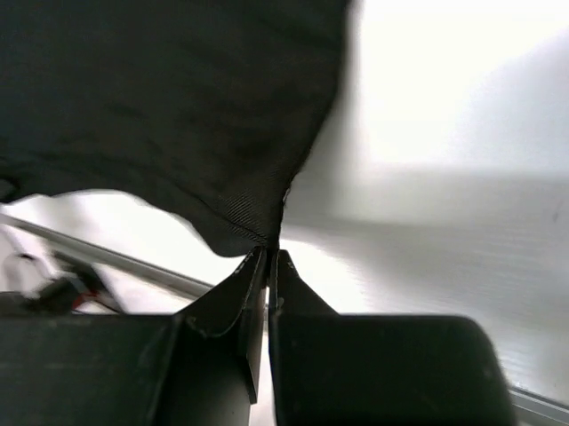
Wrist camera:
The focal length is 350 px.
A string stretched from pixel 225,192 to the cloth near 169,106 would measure 5.9 centimeters.
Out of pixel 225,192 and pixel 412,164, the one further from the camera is pixel 225,192.
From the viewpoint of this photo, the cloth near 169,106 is 20.1 centimeters away.
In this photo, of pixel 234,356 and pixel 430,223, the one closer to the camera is pixel 234,356.
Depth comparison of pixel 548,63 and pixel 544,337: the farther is pixel 544,337.
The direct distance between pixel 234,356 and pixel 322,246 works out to 13.2 centimeters.
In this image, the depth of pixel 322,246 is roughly 19.2 centimeters.
